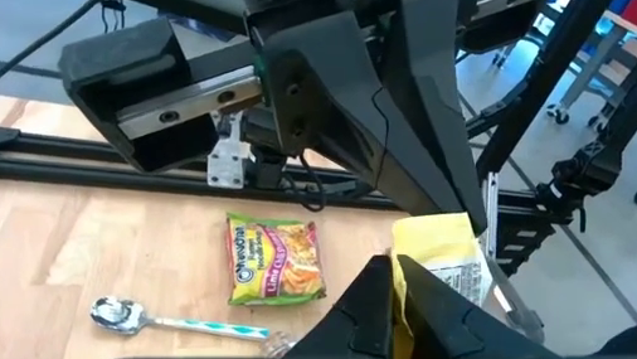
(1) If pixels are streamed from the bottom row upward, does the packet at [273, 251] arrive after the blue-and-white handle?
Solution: yes
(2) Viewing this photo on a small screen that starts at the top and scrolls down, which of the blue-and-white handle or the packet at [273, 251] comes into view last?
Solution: the blue-and-white handle
